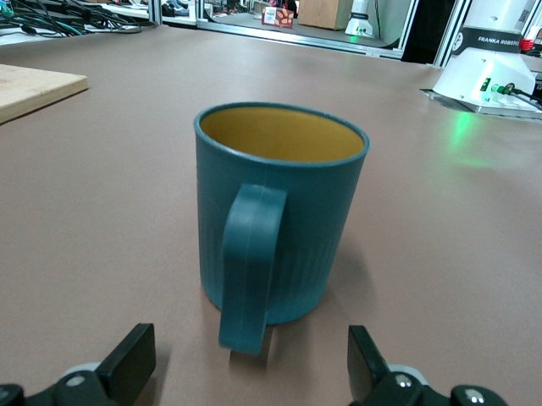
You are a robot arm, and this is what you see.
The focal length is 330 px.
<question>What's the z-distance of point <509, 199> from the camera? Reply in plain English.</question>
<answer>The depth of point <509, 199> is 340 mm.</answer>
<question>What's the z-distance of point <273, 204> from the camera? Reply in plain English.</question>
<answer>The depth of point <273, 204> is 118 mm.</answer>
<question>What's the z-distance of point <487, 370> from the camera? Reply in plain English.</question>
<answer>The depth of point <487, 370> is 164 mm.</answer>
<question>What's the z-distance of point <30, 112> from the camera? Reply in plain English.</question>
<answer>The depth of point <30, 112> is 386 mm.</answer>
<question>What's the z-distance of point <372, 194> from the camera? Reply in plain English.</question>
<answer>The depth of point <372, 194> is 310 mm.</answer>
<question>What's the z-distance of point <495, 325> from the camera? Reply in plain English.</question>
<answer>The depth of point <495, 325> is 191 mm.</answer>
